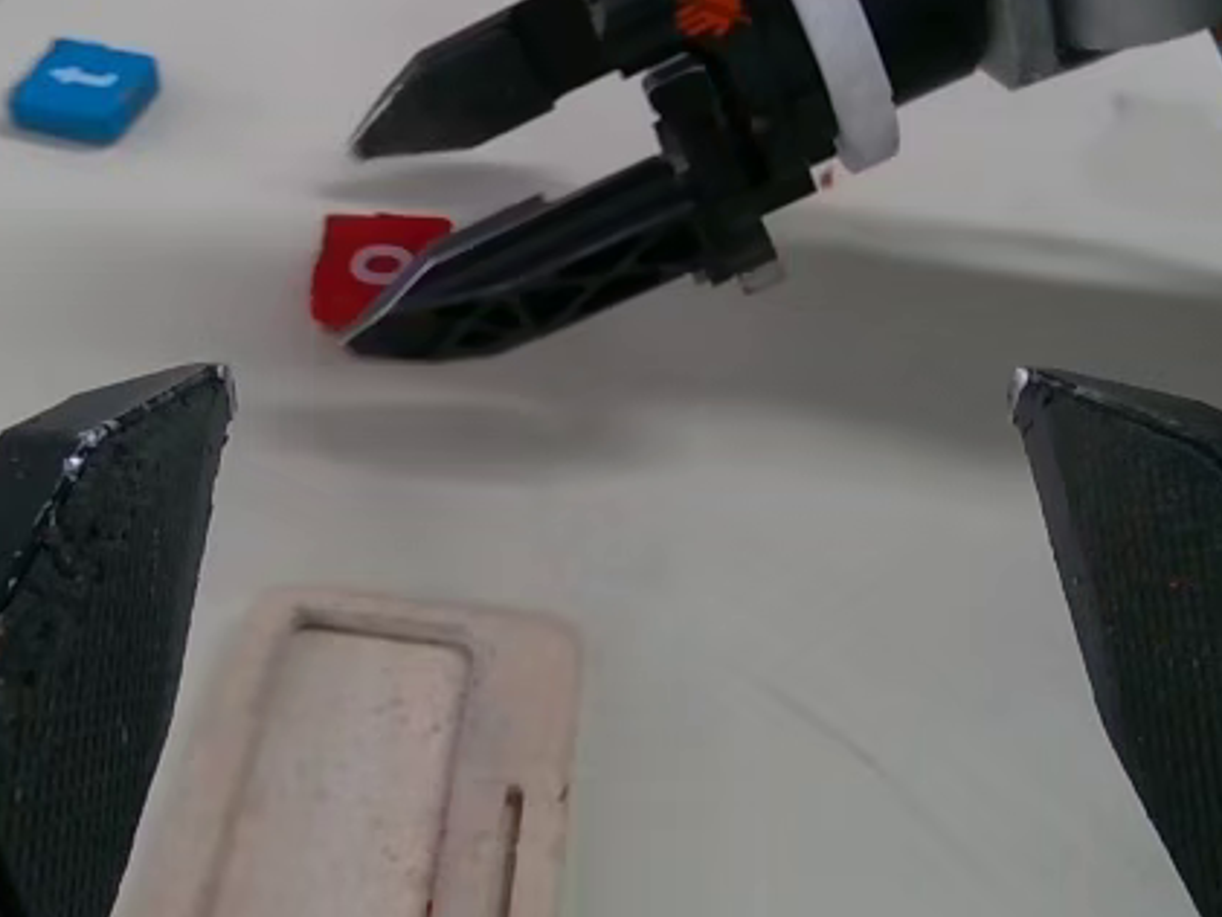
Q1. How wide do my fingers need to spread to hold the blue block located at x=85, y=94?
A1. around 3.2 cm

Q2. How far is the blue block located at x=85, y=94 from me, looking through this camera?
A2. around 30.1 cm

